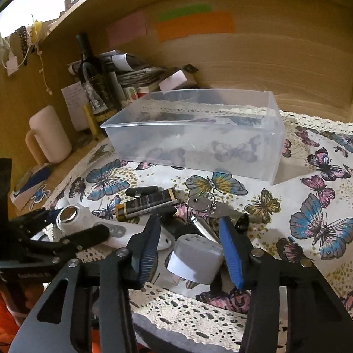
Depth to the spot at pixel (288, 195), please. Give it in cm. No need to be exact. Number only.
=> 17
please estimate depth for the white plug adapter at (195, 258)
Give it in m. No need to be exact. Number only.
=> 0.11
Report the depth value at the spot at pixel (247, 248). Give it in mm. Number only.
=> 77
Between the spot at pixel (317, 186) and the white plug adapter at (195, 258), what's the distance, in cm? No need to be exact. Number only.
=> 19
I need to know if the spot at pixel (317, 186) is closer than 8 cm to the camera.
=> no
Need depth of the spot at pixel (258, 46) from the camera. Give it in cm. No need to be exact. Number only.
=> 27
